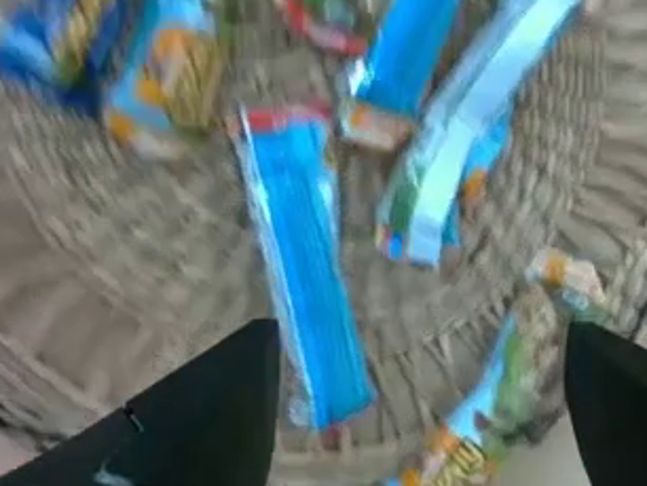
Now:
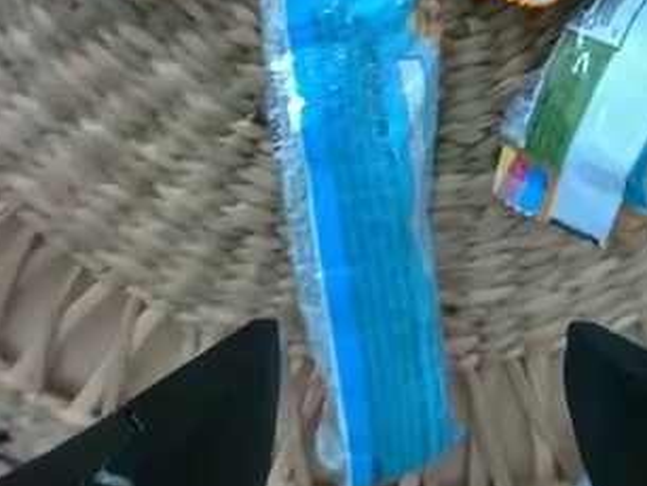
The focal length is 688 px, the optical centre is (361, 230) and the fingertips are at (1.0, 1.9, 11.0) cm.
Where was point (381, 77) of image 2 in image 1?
[310, 190]
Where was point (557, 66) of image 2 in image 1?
[399, 180]
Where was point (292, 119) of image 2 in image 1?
[266, 216]
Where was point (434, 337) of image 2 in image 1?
[354, 336]
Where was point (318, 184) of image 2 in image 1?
[283, 250]
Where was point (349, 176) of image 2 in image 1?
[299, 244]
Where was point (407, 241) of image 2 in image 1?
[333, 278]
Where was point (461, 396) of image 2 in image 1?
[372, 377]
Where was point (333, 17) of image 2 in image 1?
[282, 162]
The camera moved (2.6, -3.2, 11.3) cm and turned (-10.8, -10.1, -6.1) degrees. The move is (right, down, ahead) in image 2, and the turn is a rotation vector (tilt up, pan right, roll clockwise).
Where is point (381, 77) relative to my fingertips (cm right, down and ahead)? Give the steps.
In image 1: (310, 190)
Lens distortion: small
Corrected for the turn = (310, 190) rotated by (10.8, 10.1, 6.1) degrees = (444, 58)
Parallax in x = 444 − 381 = 63 px
Pixels from centre = 444 − 361 = 83 px
Depth = (focal length × move right − pixels from centre × move ahead) ÷ parallax = (688 × 2.6 − 83 × 11.3) ÷ 63 = (1788.8 − 937.9) ÷ 63 = 850.9 ÷ 63 = 13.5 cm
Right of the camera = (x − centre x) × depth ÷ focal length = (381 − 361) × 13.5 ÷ 688 = 0.4 cm
Down from the camera = (y − centre y) × depth ÷ focal length = (77 − 230) × 13.5 ÷ 688 = -3.0 cm
Offset = (right, down, depth) − fingertips = (0.4, -3.0, 13.5) − (1.0, 1.9, 11.0) = (-0.6, -4.9, 2.5) cm
Between the fingers? no
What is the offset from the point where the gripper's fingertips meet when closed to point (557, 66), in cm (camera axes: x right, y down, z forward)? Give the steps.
In image 1: (399, 180)
Lens distortion: small, but the point shifts too little to triangulate reliably
Depth by eye ≈ 13.8 cm
Right of the camera = (x − centre x) × depth ÷ focal length = (557 − 361) × 13.8 ÷ 688 = 3.9 cm
Down from the camera = (y − centre y) × depth ÷ focal length = (66 − 230) × 13.8 ÷ 688 = -3.3 cm
Offset = (right, down, depth) − fingertips = (3.9, -3.3, 13.8) − (1.0, 1.9, 11.0) = (2.9, -5.2, 2.8) cm
Between the fingers? no
